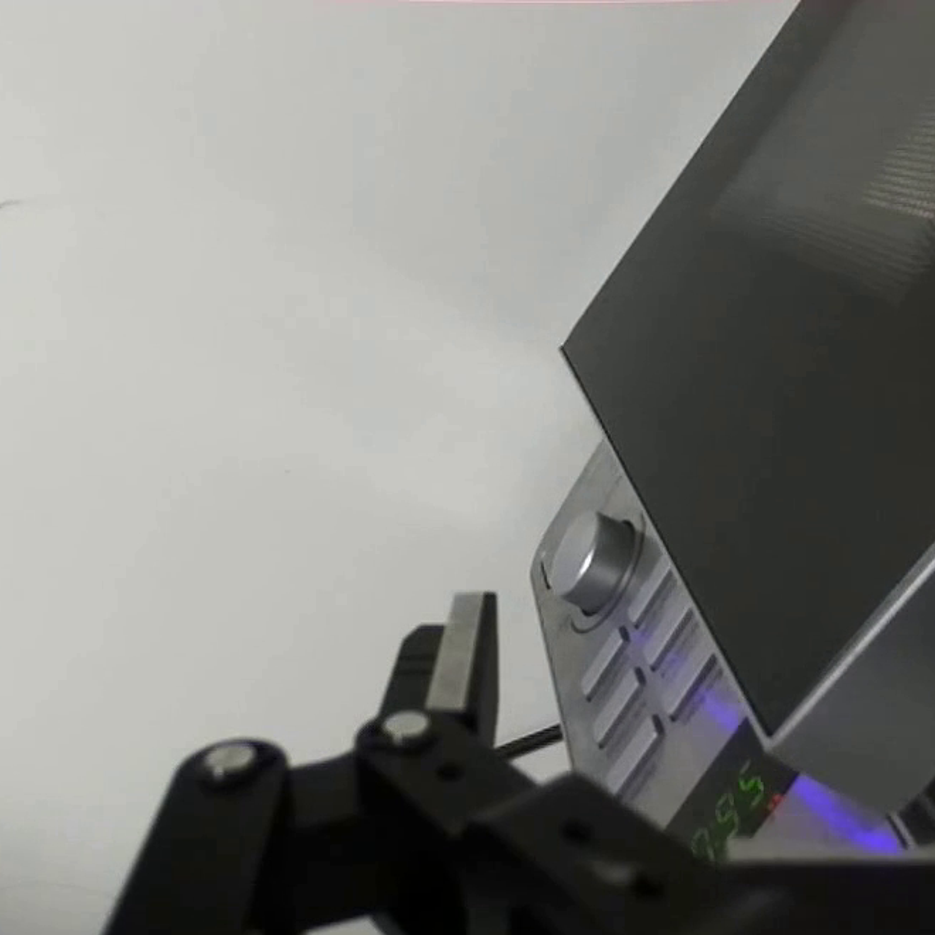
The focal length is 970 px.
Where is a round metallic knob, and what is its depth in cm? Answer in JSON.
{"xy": [595, 554], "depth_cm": 30.1}
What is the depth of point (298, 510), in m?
0.39
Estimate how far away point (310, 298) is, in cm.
35.4
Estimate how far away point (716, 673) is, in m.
0.23
